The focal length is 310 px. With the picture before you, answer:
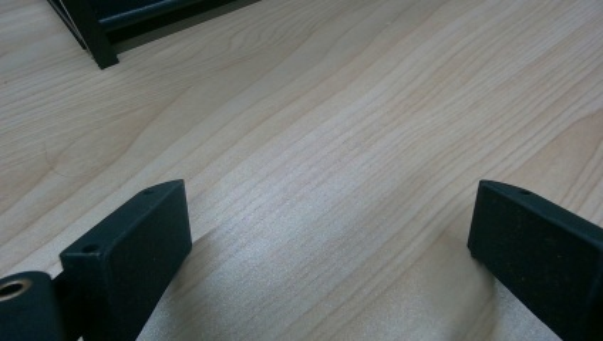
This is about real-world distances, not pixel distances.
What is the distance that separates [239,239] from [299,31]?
12.8 centimetres

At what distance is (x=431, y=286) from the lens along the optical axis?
0.312 ft

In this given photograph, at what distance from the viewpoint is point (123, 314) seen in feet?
0.198

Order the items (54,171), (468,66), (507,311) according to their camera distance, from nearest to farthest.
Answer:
(507,311)
(54,171)
(468,66)

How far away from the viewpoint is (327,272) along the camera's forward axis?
9.8cm

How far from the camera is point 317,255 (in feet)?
0.331

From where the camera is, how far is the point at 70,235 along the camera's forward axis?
0.102 meters

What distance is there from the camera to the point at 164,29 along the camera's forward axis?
17.6 centimetres

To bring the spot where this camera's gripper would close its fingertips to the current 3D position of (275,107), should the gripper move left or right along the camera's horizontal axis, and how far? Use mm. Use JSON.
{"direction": "left", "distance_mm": 22}

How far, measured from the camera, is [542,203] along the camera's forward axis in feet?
0.232

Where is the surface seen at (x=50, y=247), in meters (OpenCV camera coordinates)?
(-0.082, 0.025, 0.100)

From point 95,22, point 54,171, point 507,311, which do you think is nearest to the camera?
point 507,311

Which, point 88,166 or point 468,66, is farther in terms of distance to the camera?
point 468,66

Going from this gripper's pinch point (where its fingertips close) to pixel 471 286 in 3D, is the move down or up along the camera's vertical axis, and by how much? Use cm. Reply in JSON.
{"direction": "down", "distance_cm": 2.9}

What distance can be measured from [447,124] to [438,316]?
0.272 ft

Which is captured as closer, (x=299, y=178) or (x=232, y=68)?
(x=299, y=178)

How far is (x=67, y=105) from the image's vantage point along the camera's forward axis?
0.450 ft

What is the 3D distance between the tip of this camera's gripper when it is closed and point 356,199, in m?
0.011

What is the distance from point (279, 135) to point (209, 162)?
0.101ft

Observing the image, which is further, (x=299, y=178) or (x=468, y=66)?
(x=468, y=66)

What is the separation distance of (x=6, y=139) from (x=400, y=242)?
15.9cm

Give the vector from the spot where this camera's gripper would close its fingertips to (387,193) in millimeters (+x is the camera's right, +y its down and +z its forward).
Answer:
(22, 1, 2)

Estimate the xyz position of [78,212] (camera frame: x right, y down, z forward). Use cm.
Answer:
(-7.8, 1.5, 10.7)

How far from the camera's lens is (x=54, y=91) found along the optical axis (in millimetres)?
142

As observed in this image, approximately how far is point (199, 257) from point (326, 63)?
11.4 centimetres

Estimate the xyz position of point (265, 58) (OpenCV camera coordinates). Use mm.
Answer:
(-19, -59, 161)

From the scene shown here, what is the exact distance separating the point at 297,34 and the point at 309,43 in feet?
0.034
